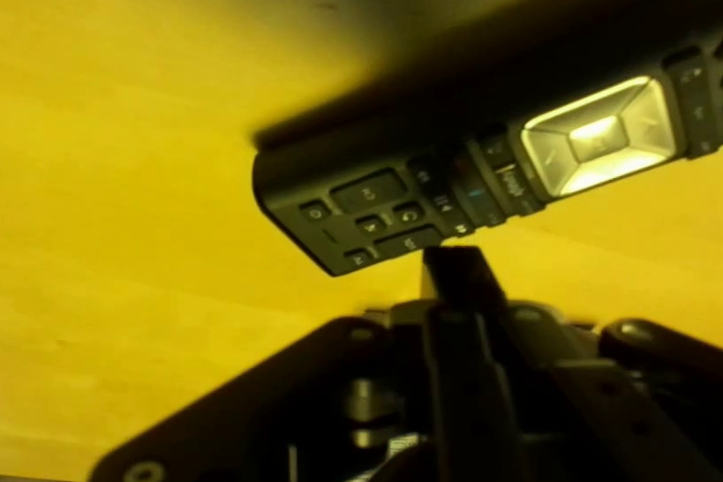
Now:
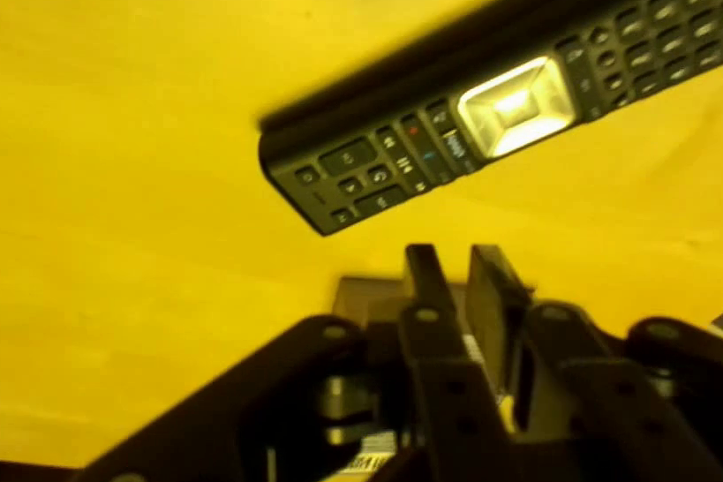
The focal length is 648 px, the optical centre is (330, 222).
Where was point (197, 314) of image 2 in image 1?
[191, 343]
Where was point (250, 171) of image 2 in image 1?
[245, 197]
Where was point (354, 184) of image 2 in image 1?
[376, 223]
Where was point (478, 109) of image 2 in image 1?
[546, 138]
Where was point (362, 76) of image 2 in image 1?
[392, 87]
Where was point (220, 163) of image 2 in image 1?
[212, 187]
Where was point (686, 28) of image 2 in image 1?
out of view
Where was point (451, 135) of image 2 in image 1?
[508, 171]
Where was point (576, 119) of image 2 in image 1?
[677, 153]
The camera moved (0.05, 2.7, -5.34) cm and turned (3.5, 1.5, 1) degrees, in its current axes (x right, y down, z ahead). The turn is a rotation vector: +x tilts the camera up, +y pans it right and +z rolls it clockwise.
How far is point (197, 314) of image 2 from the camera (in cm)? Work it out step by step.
In image 1: (191, 343)
Lens distortion: small
Without the rotation = (191, 343) rotated by (-3.5, -1.5, -1) degrees = (174, 388)
Parallax in y = 388 - 314 = 74 px
Pixels from centre = 388 - 222 = 166 px
Depth = (focal length · move down - pixels from centre · move ahead) / parallax = (648 · 2.7 - 166 · (-5.34)) / 74 = (1749.6 - (-886.44)) / 74 = 2636.04 / 74 = 35.6 cm
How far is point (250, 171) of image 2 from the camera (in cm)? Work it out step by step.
In image 1: (245, 197)
Lens distortion: small
Without the rotation = (245, 197) rotated by (-3.5, -1.5, -1) degrees = (228, 238)
Parallax in y = 238 - 171 = 67 px
Pixels from centre = 238 - 222 = 16 px
Depth = (focal length · move down - pixels from centre · move ahead) / parallax = (648 · 2.7 - 16 · (-5.34)) / 67 = (1749.6 - (-85.44)) / 67 = 1835.04 / 67 = 27.4 cm
